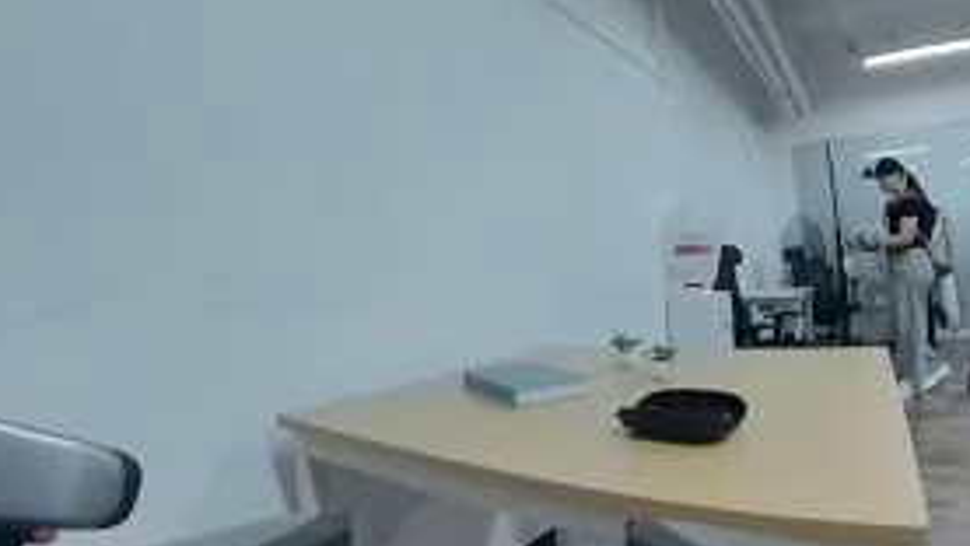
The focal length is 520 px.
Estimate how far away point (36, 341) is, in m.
0.724
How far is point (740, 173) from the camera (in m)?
4.521
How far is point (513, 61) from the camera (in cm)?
188.5
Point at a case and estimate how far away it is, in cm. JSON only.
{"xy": [684, 414], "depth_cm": 65.5}
